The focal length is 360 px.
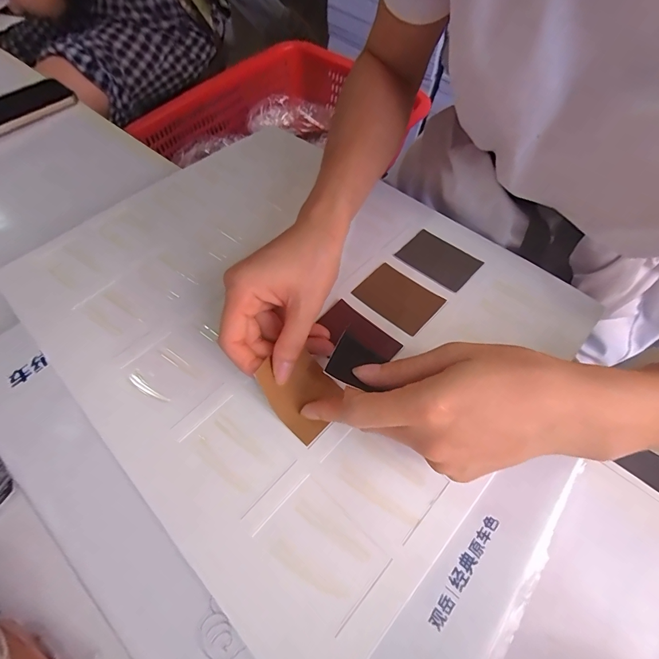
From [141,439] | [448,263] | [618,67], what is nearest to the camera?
[618,67]

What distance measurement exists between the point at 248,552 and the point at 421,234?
0.301 meters

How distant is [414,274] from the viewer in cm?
33.2

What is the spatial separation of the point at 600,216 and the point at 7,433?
0.462 metres

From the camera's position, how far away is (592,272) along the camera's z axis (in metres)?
0.330

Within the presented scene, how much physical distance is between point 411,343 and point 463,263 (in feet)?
0.332

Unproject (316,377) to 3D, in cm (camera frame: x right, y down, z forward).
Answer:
(-1.0, 3.6, 27.1)

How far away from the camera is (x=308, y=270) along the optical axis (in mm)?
244

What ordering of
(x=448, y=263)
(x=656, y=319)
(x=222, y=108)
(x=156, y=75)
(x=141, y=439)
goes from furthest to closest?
(x=156, y=75) > (x=222, y=108) > (x=656, y=319) > (x=448, y=263) > (x=141, y=439)

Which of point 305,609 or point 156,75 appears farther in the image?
point 156,75

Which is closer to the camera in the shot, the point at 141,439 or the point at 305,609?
the point at 305,609

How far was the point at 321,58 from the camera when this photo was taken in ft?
2.511

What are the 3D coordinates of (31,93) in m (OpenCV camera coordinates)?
(-0.450, -0.356, 0.543)

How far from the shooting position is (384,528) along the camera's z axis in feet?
0.742

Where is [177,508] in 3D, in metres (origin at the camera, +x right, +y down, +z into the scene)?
(-0.099, 0.116, 0.234)

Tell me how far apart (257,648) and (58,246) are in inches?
14.82

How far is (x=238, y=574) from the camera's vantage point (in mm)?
214

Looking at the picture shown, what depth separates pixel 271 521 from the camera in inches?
8.95

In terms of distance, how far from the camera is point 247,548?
22.0cm

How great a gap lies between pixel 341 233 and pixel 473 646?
0.259 metres

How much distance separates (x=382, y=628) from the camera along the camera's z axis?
0.199 meters

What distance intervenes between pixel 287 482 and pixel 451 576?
4.42 inches

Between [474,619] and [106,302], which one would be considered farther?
[106,302]
